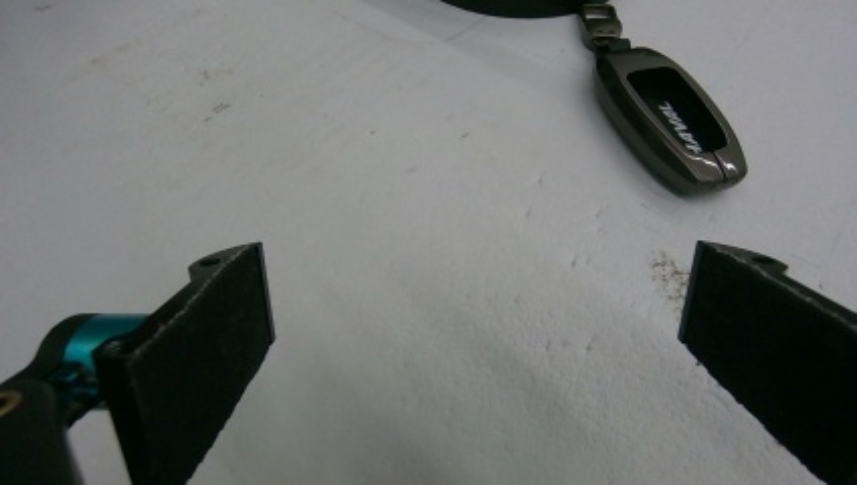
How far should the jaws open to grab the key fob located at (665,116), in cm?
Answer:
Looks like 4.0 cm.
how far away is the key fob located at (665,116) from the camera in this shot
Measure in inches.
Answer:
Roughly 7.7 in.
